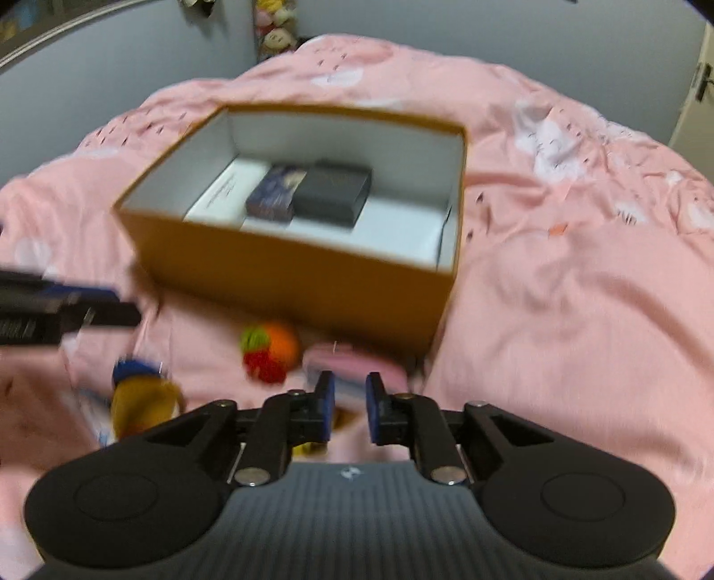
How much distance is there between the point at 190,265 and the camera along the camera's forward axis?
0.271m

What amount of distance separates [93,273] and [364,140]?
0.333 m

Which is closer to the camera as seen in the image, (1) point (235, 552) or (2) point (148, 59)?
(1) point (235, 552)

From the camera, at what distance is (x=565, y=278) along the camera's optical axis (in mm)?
201

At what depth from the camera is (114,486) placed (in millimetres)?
43

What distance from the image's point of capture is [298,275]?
238 mm

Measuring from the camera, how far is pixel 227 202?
14.43 inches

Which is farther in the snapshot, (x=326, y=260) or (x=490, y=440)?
(x=326, y=260)

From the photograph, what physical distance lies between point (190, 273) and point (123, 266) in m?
0.092

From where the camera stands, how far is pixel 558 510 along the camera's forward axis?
4.0cm

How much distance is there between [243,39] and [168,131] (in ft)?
5.731

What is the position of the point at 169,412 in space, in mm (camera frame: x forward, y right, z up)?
(221, -141, -89)

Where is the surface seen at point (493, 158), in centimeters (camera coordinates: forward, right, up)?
(41.5, 20.2, 19.9)

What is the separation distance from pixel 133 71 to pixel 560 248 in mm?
1709

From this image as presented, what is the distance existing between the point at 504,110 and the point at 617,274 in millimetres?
396

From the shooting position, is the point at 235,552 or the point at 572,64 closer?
the point at 235,552

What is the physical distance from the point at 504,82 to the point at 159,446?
69.3cm

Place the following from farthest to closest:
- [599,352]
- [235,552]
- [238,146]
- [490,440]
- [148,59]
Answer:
[148,59] → [238,146] → [599,352] → [490,440] → [235,552]

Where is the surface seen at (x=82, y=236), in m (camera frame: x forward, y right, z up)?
(0.274, -0.294, 0.068)

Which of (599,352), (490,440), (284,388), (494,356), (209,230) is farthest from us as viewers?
(284,388)

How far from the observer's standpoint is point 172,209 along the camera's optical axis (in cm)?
32.8

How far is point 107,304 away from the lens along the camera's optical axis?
0.145 metres

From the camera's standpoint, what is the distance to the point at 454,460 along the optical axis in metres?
0.062
